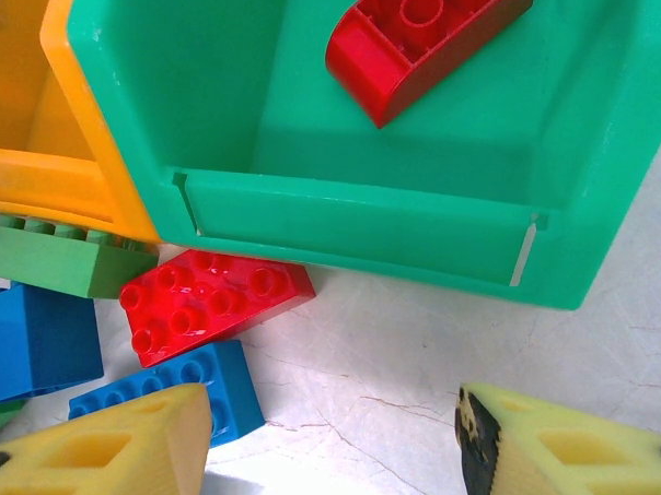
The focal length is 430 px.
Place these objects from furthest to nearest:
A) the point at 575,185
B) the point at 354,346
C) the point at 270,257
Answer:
the point at 354,346
the point at 270,257
the point at 575,185

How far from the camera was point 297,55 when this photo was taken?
0.166 meters

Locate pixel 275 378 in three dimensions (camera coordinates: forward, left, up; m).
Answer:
(0.154, 0.020, -0.047)

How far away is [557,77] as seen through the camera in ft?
0.430

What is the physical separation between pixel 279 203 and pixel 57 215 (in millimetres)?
92

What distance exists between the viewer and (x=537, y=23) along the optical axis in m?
0.143

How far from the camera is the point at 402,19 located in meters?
0.131

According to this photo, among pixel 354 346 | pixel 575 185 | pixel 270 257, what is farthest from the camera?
pixel 354 346

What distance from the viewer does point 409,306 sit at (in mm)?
144

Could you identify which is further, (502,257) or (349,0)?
(349,0)

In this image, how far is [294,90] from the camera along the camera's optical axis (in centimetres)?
16.4

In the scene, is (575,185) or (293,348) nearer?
(575,185)

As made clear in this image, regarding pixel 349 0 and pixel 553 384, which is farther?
pixel 349 0

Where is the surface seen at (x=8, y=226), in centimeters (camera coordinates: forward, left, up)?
(16.3, 12.5, 0.8)

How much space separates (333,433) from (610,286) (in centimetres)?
9.9

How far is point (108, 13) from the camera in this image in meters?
0.094

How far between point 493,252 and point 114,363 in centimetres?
15.4

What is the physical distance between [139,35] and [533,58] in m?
0.120

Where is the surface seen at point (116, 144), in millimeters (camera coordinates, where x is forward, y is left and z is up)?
(113, 57, 27)

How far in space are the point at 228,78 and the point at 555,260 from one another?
4.40 inches

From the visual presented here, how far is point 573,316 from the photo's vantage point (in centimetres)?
13.0

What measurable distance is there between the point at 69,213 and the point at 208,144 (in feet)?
0.191

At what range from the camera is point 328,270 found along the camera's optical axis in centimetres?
15.4
